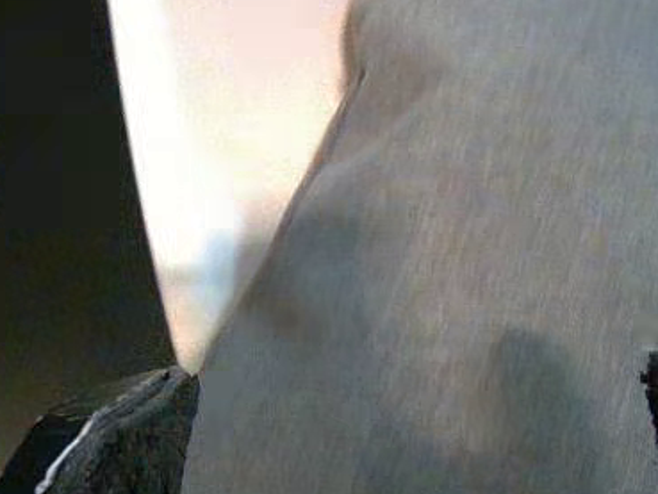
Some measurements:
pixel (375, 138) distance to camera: 20.7 centimeters
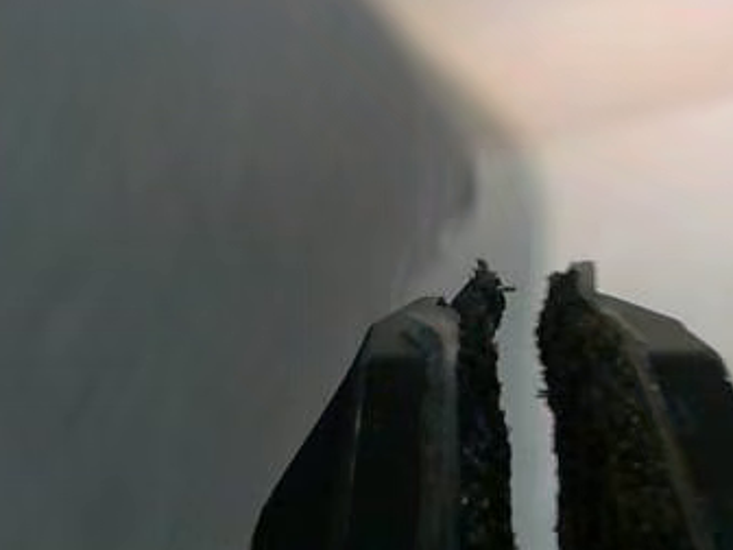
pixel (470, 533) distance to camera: 6.3 centimeters
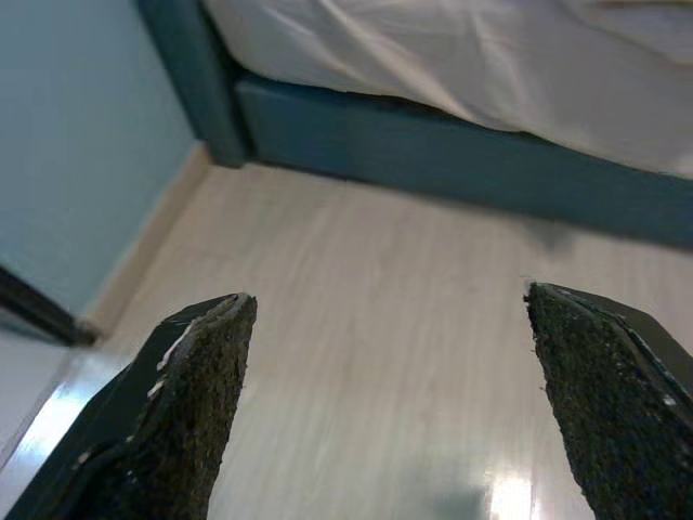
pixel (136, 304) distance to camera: 80.9 centimeters
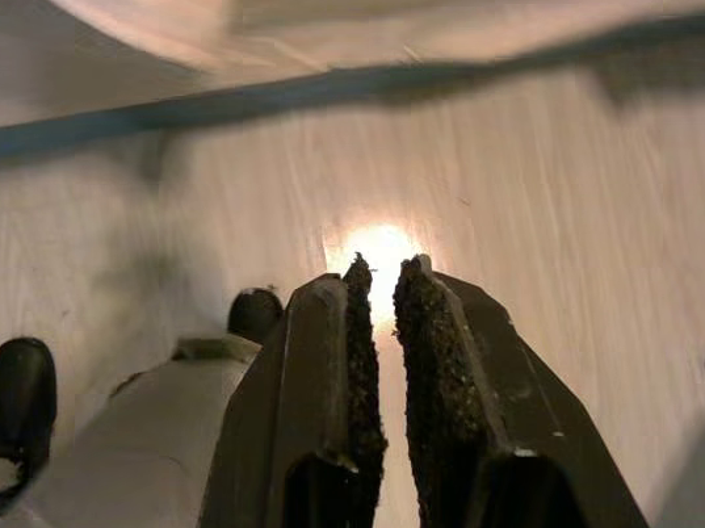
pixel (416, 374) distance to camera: 8.7 centimeters
